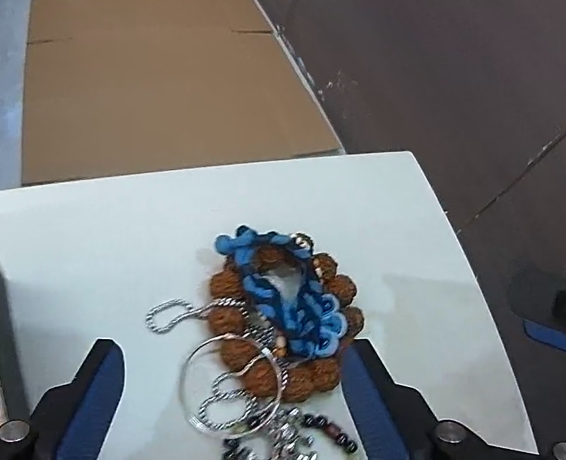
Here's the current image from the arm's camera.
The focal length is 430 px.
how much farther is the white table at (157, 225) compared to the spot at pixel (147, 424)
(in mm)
~53 millimeters.
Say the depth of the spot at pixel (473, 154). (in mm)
~659 millimeters.
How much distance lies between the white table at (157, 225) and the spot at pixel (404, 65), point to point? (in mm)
~681 millimeters.
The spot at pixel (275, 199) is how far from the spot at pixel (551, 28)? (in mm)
~520 millimeters.
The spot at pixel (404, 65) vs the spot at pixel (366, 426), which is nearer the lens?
The spot at pixel (366, 426).
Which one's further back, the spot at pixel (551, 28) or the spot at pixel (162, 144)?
The spot at pixel (162, 144).
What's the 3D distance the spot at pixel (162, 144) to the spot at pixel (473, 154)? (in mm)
~581 millimeters.
